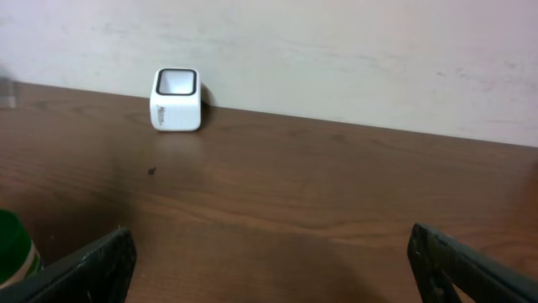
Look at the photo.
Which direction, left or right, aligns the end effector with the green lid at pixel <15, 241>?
left

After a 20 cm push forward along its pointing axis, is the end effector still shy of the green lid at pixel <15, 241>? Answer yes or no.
no

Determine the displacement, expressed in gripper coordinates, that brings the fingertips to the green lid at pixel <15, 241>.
left by 17.5 cm, then down by 6.4 cm, then forward by 7.2 cm

